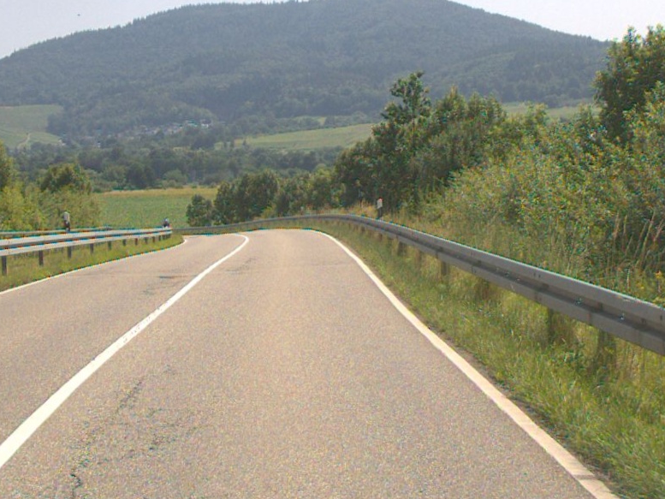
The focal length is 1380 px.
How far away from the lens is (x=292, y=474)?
7120 mm

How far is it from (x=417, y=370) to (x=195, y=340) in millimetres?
3205

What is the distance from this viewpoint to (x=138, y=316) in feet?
54.5

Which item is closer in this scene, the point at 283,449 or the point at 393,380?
the point at 283,449

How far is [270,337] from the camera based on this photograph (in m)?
13.7

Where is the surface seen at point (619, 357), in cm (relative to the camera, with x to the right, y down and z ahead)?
(212, 76, 1038)

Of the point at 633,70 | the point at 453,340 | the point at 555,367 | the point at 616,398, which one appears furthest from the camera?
the point at 633,70

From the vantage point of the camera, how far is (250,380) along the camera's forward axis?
34.2 ft

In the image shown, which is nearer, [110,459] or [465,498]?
[465,498]

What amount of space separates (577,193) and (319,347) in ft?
37.1

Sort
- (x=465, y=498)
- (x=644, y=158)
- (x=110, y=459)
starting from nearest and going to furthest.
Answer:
1. (x=465, y=498)
2. (x=110, y=459)
3. (x=644, y=158)

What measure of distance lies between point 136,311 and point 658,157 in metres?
6.68

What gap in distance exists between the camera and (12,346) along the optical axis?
522 inches

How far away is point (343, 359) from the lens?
11704 mm

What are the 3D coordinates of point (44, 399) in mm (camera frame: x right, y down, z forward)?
(-1997, 987, 9553)

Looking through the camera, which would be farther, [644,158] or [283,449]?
[644,158]

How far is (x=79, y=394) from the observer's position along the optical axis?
9.83 meters

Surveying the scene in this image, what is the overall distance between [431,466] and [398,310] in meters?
9.50

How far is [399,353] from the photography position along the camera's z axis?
39.6 ft

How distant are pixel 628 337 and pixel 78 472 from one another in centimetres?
485

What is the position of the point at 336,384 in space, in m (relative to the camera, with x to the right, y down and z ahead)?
(0.03, 0.95, 10.29)

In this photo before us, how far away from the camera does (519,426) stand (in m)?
8.53

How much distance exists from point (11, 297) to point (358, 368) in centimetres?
1090
